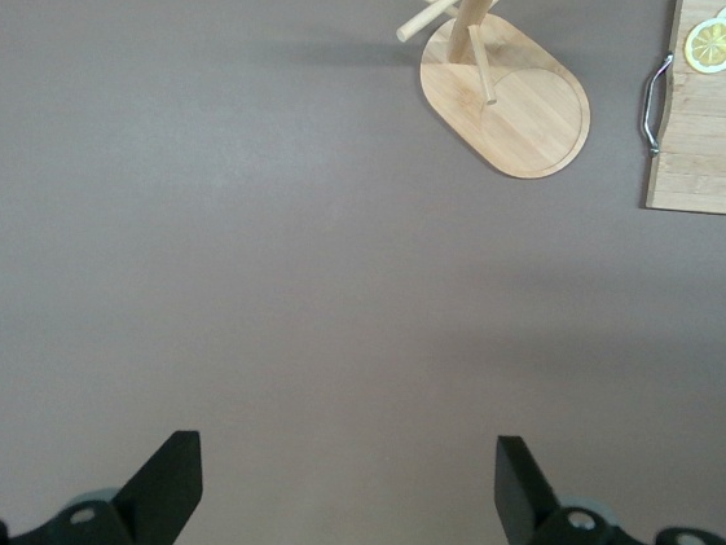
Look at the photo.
- camera depth of the point at x=544, y=207: 23.5 inches
- the point at x=511, y=214 camera range: 23.7 inches
- depth at the point at x=290, y=486: 26.4 inches
- extra camera distance the point at x=117, y=418 compared to the point at x=514, y=133: 3.6 inches
- distance camera to the point at x=634, y=461: 25.0 inches
- the point at x=514, y=133 ↔ the point at x=634, y=461 distance: 17.7 inches
